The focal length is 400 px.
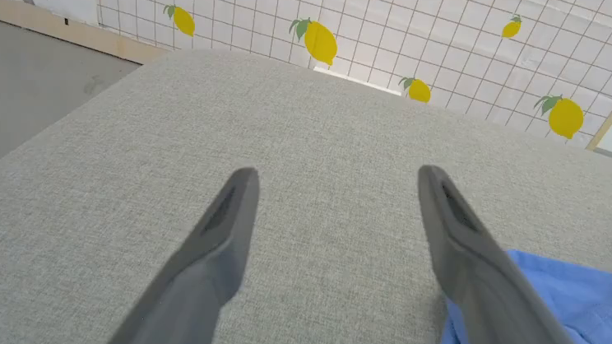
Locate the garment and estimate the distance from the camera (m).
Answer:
(586,313), 0.224 m

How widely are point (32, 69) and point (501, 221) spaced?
3.821 feet

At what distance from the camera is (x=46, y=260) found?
21.6cm

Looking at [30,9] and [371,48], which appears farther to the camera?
[30,9]

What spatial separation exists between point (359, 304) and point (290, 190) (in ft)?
0.320

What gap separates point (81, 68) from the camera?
1.071 meters

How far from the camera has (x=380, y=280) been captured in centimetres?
23.9

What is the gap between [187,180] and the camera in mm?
278

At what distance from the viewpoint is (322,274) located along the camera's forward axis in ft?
0.779

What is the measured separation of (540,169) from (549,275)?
0.479 feet

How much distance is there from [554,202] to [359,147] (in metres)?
0.166

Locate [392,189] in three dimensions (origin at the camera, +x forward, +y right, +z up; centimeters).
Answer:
(30.9, 6.7, -1.3)

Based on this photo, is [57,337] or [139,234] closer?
[57,337]

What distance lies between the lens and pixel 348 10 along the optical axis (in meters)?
0.881

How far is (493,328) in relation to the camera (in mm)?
82

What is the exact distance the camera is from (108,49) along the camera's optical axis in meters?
1.102

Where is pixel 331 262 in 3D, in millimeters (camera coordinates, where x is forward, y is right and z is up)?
(244, 16, -54)

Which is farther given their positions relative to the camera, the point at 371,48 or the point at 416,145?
the point at 371,48
